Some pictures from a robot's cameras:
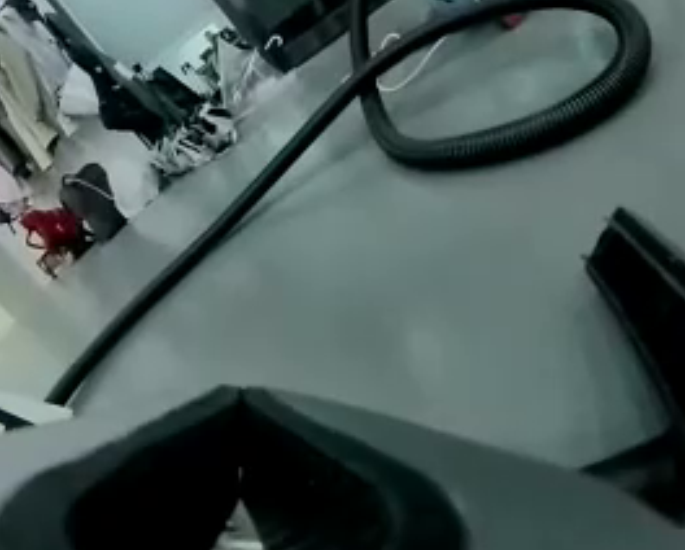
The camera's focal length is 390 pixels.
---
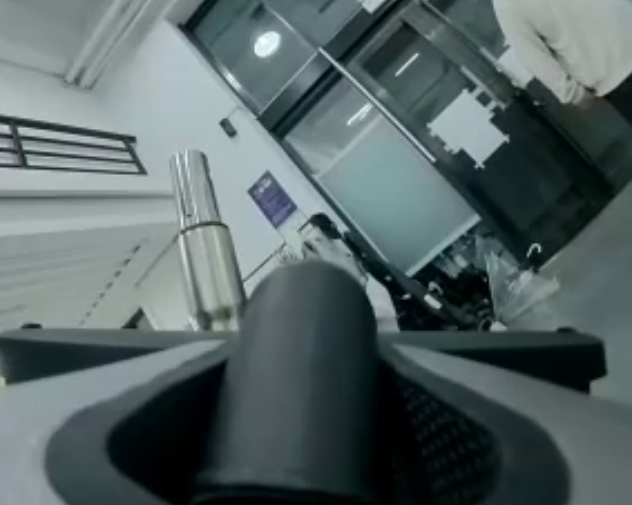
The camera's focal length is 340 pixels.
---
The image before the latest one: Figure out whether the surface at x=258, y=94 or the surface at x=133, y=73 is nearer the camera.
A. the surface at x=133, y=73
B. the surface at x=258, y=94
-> A. the surface at x=133, y=73
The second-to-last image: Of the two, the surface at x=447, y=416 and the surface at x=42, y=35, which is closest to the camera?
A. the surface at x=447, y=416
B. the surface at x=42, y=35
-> A. the surface at x=447, y=416
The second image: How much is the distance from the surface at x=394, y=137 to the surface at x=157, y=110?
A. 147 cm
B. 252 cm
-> B. 252 cm
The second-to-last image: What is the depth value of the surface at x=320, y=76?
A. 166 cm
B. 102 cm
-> A. 166 cm
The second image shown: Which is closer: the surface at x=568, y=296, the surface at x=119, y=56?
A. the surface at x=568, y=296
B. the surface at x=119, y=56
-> A. the surface at x=568, y=296
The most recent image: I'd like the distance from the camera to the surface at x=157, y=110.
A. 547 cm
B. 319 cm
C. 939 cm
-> B. 319 cm
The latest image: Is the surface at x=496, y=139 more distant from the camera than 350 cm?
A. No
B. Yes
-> A. No
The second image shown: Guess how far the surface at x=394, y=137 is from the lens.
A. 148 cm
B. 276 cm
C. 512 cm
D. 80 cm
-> B. 276 cm
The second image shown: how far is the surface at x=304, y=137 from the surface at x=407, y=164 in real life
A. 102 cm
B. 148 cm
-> A. 102 cm
